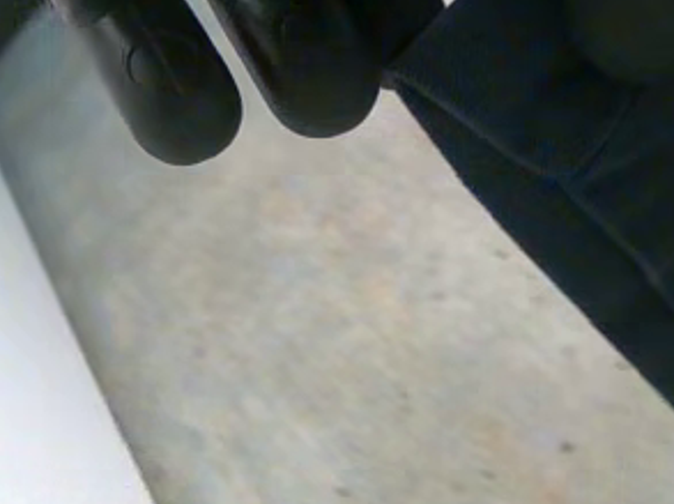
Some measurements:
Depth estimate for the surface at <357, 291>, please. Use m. 0.796 m.
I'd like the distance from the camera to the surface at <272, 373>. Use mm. 818 mm.
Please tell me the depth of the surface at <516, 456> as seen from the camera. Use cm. 64.7 cm.
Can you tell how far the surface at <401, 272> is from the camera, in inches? 30.5 in.
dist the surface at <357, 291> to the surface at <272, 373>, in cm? 10.6 cm.
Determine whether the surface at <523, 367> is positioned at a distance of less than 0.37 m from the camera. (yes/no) No.
